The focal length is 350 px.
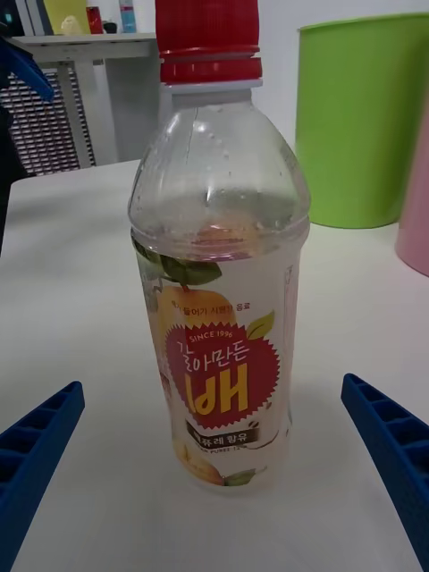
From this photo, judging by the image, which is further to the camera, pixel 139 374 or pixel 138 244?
pixel 139 374

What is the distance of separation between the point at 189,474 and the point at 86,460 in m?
0.06

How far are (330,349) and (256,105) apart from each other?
0.80m

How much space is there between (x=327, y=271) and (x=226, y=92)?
0.29 m

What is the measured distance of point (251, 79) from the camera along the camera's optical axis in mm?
104

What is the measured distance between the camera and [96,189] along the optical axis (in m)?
0.68

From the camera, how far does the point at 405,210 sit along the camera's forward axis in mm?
368

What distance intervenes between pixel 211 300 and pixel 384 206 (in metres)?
0.40

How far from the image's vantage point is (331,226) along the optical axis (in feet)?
1.52

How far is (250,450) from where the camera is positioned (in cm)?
16.5

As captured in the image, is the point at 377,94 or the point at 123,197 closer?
the point at 377,94

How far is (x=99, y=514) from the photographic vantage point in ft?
0.58

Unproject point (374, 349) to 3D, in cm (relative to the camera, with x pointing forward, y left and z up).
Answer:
(26.5, -12.5, -4.6)

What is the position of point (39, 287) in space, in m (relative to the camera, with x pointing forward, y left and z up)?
(0.376, 0.184, 0.001)

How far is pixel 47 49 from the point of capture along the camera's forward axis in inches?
49.79

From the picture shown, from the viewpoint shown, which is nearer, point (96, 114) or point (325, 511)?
point (325, 511)

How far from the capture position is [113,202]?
0.60 meters

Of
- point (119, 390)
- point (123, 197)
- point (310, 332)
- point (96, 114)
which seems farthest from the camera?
point (96, 114)

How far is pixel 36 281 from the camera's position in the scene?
38.9cm

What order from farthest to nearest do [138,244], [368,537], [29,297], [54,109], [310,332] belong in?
[54,109]
[29,297]
[310,332]
[368,537]
[138,244]

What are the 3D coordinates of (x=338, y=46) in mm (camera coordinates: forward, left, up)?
(362, -133, 254)

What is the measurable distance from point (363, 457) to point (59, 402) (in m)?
0.16
